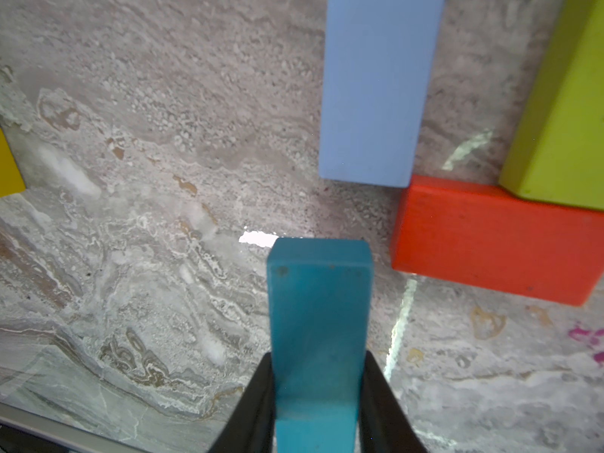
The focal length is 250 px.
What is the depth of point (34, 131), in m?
0.117
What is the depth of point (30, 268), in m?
0.156
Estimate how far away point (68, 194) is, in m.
0.127
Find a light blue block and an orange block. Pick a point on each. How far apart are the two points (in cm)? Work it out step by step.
Light blue block: at (318, 271), depth ~ 6.9 cm
Orange block: at (476, 236), depth ~ 7.9 cm
Difference across the image ~ 5.0 cm
Depth difference = 7.9 - 6.9 = 1.0 cm
Distance = sqrt(difference across the image**2 + depth difference**2) = sqrt(5.0**2 + 1.0**2) = 5.1 cm
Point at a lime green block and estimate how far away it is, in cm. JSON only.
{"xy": [594, 142], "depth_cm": 6.4}
